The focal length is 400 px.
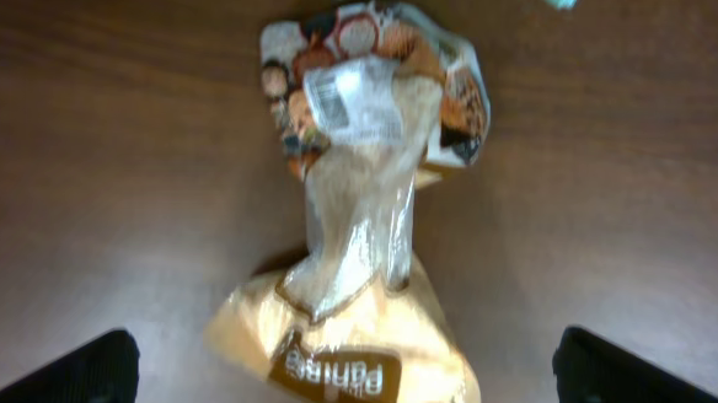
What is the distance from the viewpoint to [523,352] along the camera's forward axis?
22.7cm

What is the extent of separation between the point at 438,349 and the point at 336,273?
2.37 inches

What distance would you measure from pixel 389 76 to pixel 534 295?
14.4 centimetres

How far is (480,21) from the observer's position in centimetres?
19.2

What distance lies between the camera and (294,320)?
196 mm

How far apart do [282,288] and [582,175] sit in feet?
0.527

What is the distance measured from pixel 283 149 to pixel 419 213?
0.081m

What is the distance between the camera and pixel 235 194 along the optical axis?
0.737 ft

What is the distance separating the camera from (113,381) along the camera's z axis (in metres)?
0.078

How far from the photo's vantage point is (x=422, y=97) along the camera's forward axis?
0.513 ft

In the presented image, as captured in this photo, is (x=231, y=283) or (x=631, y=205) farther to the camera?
(x=231, y=283)

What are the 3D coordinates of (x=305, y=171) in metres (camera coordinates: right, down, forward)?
(-0.026, -0.015, 0.198)

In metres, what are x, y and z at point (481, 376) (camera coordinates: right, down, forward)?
(0.073, 0.104, 0.233)

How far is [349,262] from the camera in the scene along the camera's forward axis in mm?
173

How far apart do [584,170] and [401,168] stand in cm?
10.1

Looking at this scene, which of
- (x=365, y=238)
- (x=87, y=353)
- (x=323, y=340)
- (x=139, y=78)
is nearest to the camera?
(x=87, y=353)

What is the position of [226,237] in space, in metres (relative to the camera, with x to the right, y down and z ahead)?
(-0.076, 0.021, 0.231)

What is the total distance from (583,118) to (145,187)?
238mm

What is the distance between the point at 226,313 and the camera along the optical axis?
22.3 cm

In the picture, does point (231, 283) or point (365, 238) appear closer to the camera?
point (365, 238)

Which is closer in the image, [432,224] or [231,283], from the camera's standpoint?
[432,224]

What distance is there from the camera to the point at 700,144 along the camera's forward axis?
19.3 centimetres

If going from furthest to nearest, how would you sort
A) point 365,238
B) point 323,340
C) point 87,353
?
point 323,340, point 365,238, point 87,353
